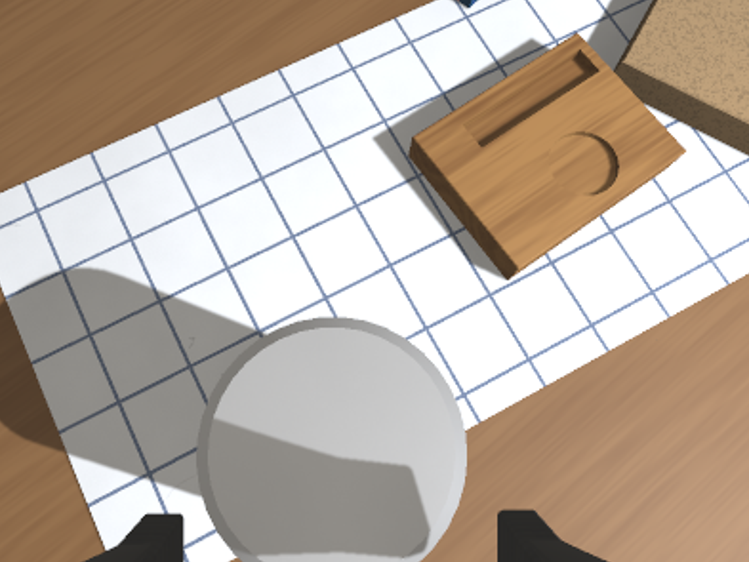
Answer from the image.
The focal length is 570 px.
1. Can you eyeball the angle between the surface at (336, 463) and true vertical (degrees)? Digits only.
90
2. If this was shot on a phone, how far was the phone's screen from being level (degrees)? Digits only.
17
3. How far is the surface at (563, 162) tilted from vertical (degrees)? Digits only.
89
